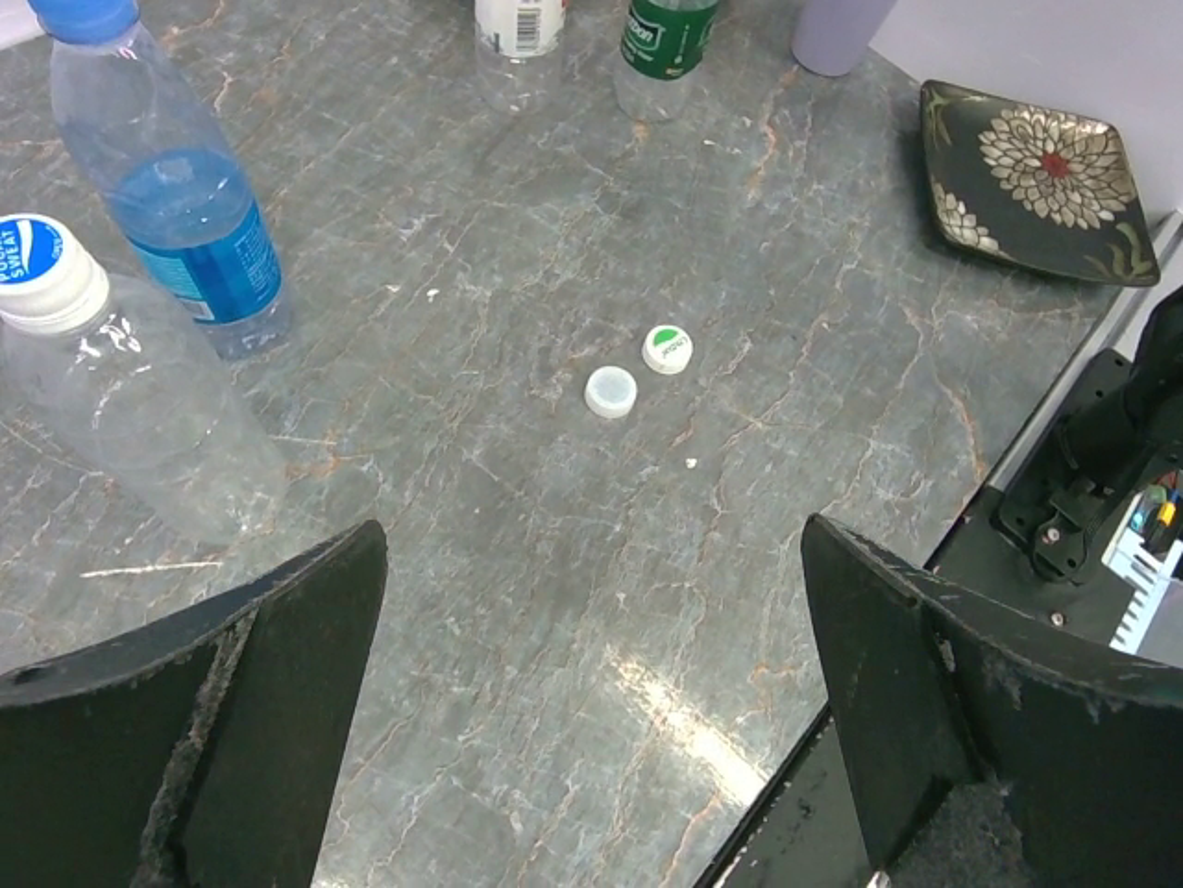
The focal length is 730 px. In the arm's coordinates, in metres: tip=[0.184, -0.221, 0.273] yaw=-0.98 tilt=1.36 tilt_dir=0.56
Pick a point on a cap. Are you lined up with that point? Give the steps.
Cap: at (56, 285)
Going straight down, the gripper lands at: (524, 712)
Error right in the picture ≈ -0.155 m
Error up in the picture ≈ 0.091 m
Picture right, in the arm's axes = (cos(yaw), sin(yaw)) = (cos(-0.98), sin(-0.98)) = (0.557, -0.830)
Picture up, in the arm's axes = (-sin(yaw), cos(yaw)) = (0.830, 0.557)
Move = error right × picture right + error up × picture up = -0.155 × (0.557, -0.830) + 0.091 × (0.830, 0.557) = (-0.011, 0.179) m
New position = tip + move = (0.184, -0.221) + (-0.011, 0.179) = (0.173, -0.042) m
Length of the move = √((-0.011)² + 0.179²) = 0.179 m
Lined up (within 0.02 m)? 0.179 ≥ 0.02, so no
